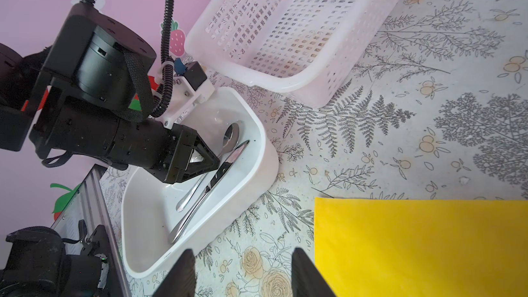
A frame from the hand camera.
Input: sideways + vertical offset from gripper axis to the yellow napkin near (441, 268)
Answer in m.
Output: 0.155 right and 0.073 down
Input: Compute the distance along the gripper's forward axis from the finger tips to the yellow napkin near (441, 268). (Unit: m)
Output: 0.044
